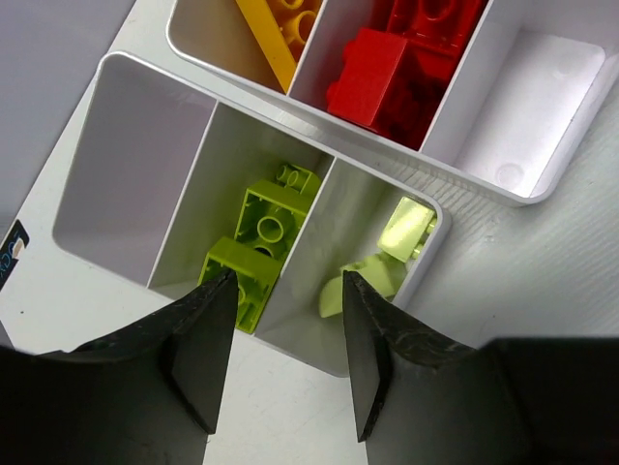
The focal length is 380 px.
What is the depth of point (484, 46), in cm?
14.9
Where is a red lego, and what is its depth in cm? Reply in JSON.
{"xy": [383, 94], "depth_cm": 13.2}
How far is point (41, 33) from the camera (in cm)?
31.2
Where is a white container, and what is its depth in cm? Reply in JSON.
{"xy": [170, 155], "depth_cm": 21.0}
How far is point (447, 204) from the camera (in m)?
0.23
